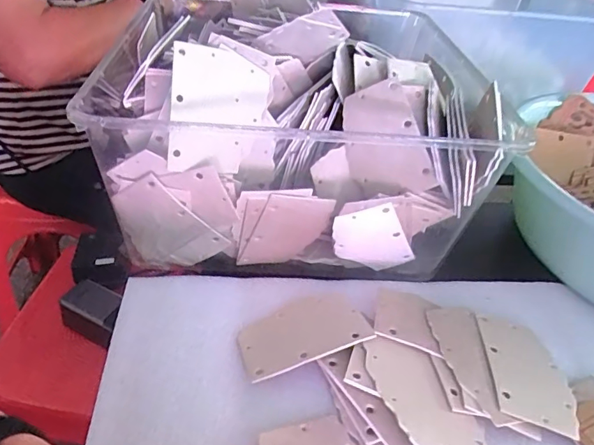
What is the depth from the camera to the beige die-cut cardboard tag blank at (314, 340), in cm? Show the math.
Edge pixels: (242, 360), (361, 313)
Real size across the view ≈ 8.7 cm
Apparent size = √((361 − 242)² + (360 − 313)²) = 128 px
Focal length ≈ 490 px
Depth = focal length × real size / apparent size = 490 × 8.7 / 128 = 33.3 cm
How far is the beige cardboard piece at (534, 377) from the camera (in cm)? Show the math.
Edge pixels: (476, 314), (578, 439)
Real size across the view ≈ 10.6 cm
Apparent size = √((578 − 476)² + (439 − 314)²) = 161 px
Depth = focal length × real size / apparent size = 490 × 10.6 / 161 = 32.3 cm
